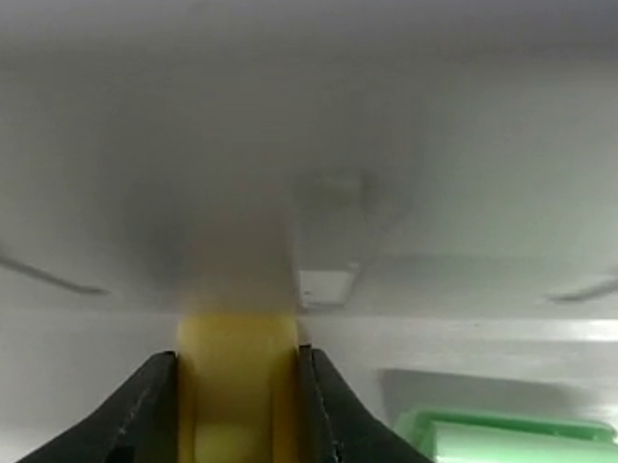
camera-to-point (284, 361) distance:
13.6 cm
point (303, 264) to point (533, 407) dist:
8.7 cm
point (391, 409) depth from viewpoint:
15.0 cm
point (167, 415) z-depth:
12.1 cm
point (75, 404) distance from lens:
15.0 cm
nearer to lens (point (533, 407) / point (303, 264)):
Point (303, 264)
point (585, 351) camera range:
15.3 cm
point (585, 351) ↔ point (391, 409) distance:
4.2 cm
